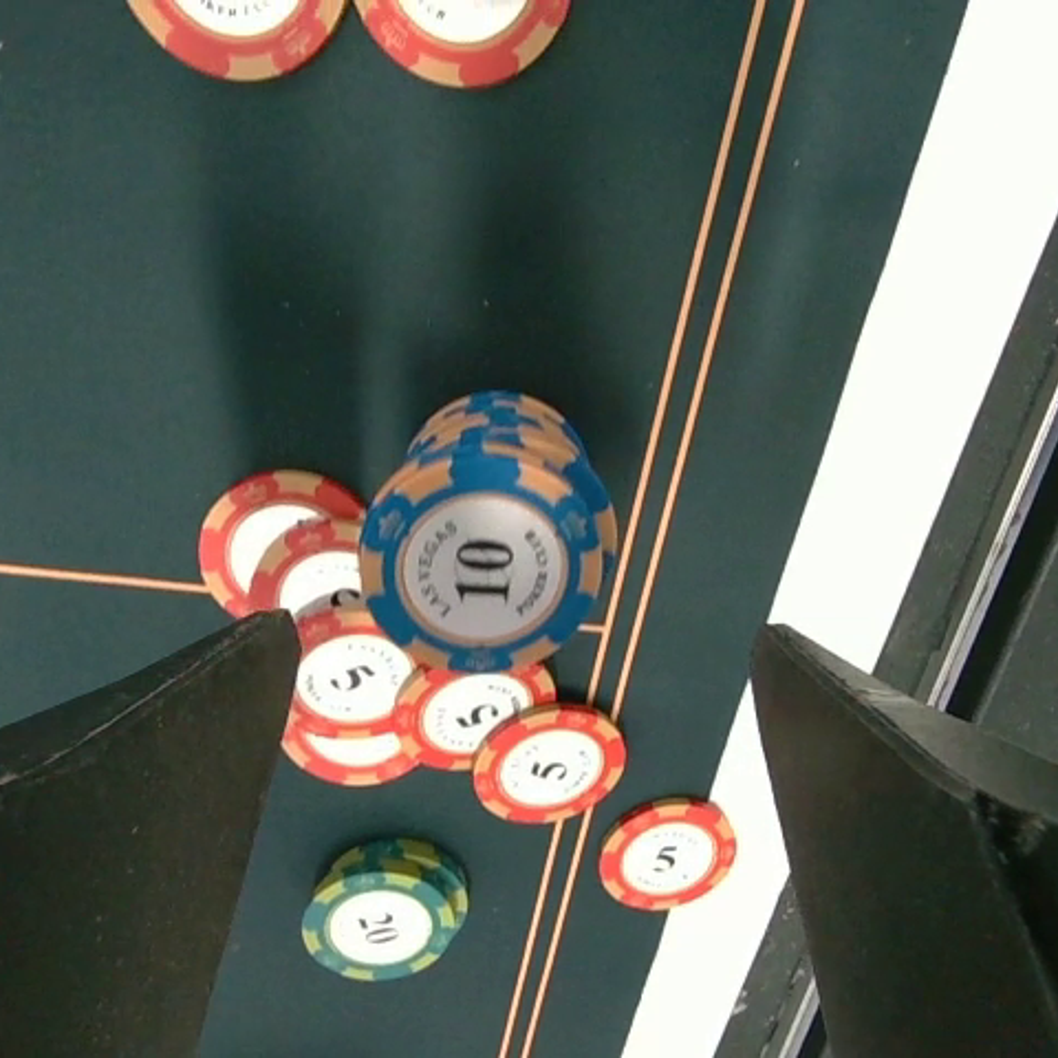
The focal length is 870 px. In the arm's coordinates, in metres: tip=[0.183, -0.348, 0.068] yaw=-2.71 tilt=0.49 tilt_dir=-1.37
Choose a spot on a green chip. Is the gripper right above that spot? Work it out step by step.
Green chip: pixel (380, 920)
Where the gripper would land: (519, 638)
Offset right in the picture ≈ -0.035 m
Offset up in the picture ≈ -0.107 m
Picture right, in the arm's axes = (cos(yaw), sin(yaw)) = (cos(-2.71), sin(-2.71)) = (-0.908, -0.418)
Picture up, in the arm's axes = (-sin(yaw), cos(yaw)) = (0.418, -0.908)
Move = offset right · picture right + offset up · picture up = -0.035 · (-0.908, -0.418) + (-0.107) · (0.418, -0.908) = (-0.013, 0.112) m
Target = tip + move = (0.183, -0.348) + (-0.013, 0.112) = (0.170, -0.236) m
Length of the move = √((-0.013)² + 0.112²) = 0.113 m
Lined up (within 0.02 m)? 0.113 ≥ 0.02, so no
